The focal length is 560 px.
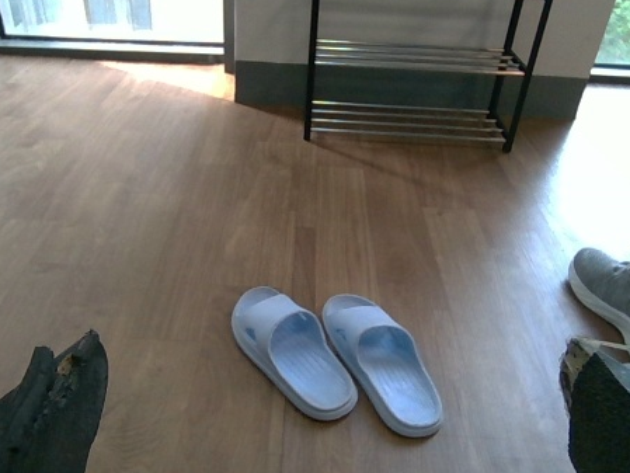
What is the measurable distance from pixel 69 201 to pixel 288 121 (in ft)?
2.031

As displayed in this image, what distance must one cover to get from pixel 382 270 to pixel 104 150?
0.739 metres

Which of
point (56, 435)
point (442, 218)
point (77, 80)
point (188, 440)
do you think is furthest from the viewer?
point (77, 80)

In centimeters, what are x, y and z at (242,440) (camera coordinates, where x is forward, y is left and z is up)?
(66.5, 8.8, -24.4)

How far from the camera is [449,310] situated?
2.887ft

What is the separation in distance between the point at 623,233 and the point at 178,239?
2.734 ft

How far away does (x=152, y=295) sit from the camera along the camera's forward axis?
2.840 ft

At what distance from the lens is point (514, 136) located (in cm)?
138.5

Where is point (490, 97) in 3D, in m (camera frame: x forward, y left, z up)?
(1.575, -0.481, 0.383)

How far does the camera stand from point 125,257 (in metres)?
0.942

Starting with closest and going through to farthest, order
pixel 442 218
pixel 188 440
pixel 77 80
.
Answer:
pixel 188 440 < pixel 442 218 < pixel 77 80

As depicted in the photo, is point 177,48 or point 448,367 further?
point 177,48

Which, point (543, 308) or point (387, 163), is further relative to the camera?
point (387, 163)

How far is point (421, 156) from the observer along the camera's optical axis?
4.376ft

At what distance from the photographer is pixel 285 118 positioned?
1497 mm

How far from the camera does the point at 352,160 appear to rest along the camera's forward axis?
1302 millimetres

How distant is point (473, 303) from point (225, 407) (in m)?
0.425

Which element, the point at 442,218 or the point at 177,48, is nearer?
the point at 442,218

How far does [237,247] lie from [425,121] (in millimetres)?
761

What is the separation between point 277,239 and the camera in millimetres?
1012

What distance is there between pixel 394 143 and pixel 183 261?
670 millimetres

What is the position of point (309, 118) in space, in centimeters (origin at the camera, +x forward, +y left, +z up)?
(141.0, 1.6, 29.6)

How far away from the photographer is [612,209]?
1.169 m
